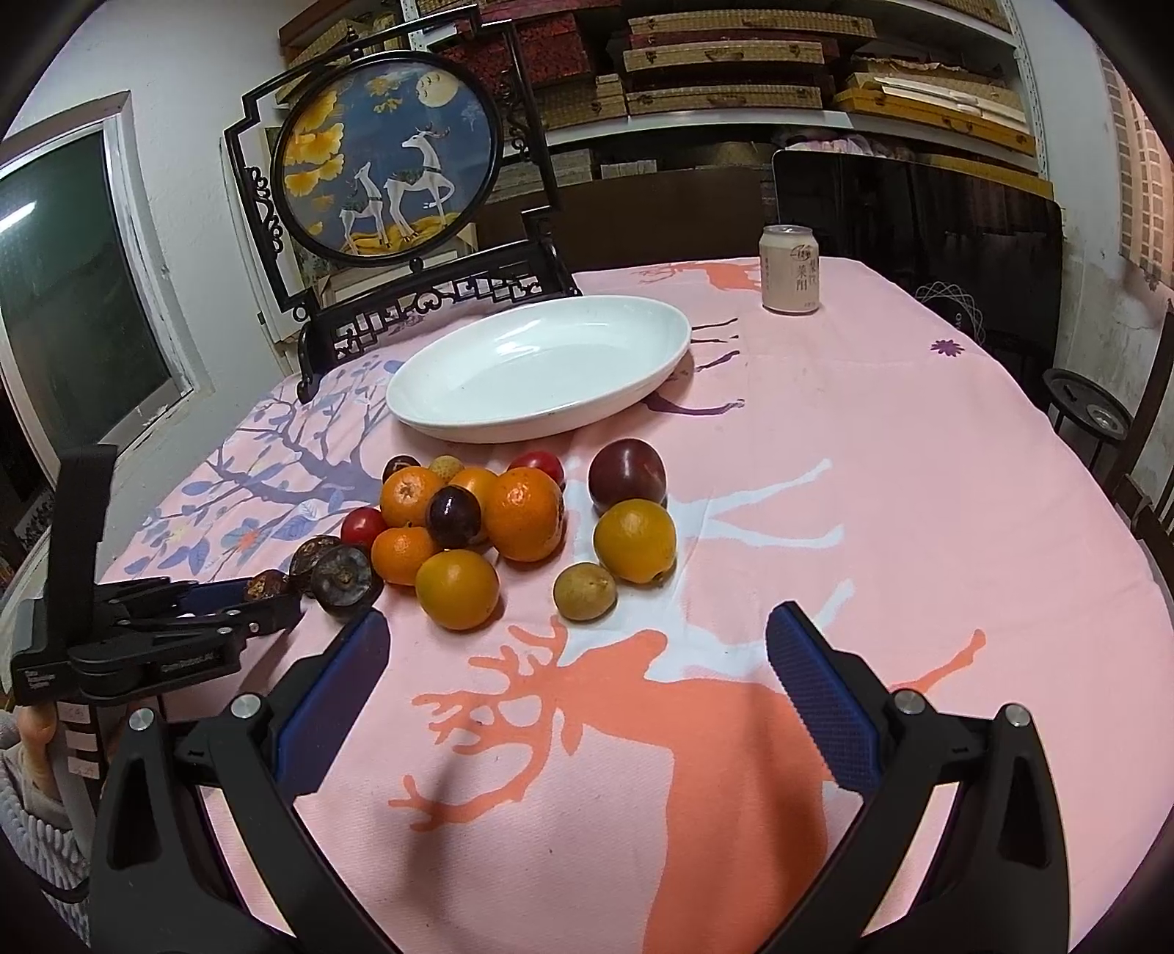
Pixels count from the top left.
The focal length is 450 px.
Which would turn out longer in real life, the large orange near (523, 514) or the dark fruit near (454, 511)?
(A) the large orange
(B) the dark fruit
A
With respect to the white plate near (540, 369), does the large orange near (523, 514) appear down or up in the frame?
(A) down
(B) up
A
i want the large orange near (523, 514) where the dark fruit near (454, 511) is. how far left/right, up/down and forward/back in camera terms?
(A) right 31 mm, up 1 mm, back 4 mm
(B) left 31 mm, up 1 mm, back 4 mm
B
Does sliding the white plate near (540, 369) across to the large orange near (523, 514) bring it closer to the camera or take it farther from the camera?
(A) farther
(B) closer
B
